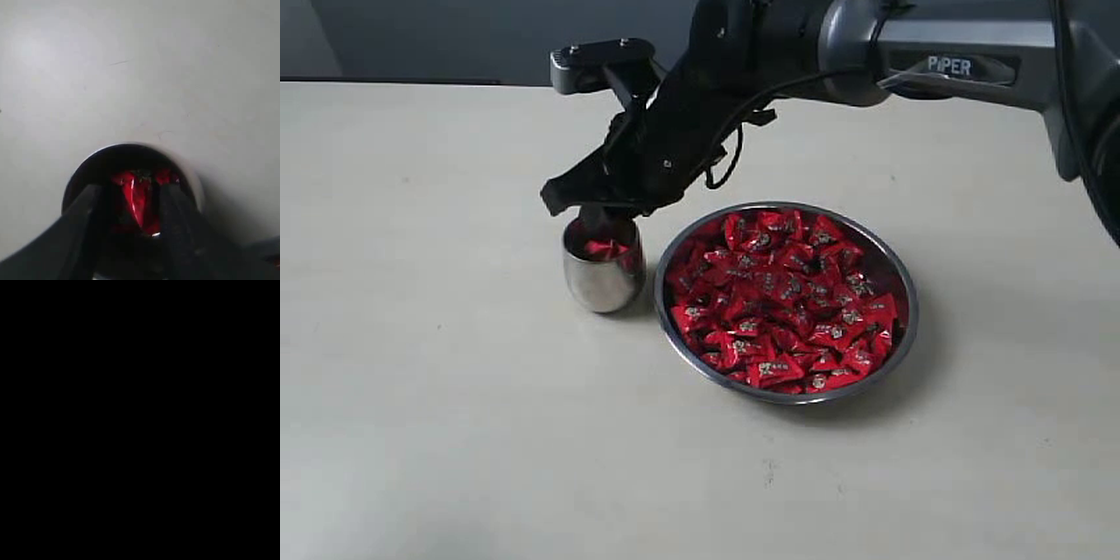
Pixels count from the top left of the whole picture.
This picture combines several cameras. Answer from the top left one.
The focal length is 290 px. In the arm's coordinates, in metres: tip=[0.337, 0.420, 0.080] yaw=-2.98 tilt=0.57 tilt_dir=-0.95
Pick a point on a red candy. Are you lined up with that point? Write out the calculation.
Red candy: at (139, 199)
Spot straight below the gripper: (150, 196)
Error right in the picture ≈ -0.006 m
Error up in the picture ≈ -0.002 m
Picture right, in the arm's axes = (cos(yaw), sin(yaw)) = (cos(-2.98), sin(-2.98)) = (-0.987, -0.161)
Picture up, in the arm's axes = (-sin(yaw), cos(yaw)) = (0.161, -0.987)
Move = error right * picture right + error up * picture up = -0.006 * (-0.987, -0.161) + (-0.002) * (0.161, -0.987) = (0.006, 0.003) m
New position = tip + move = (0.337, 0.420) + (0.006, 0.003) = (0.343, 0.423) m
Distance to move = sqrt(0.006^2 + 0.003^2) = 0.007 m
Lined up (within 0.02 m)? 0.007 < 0.02, so yes
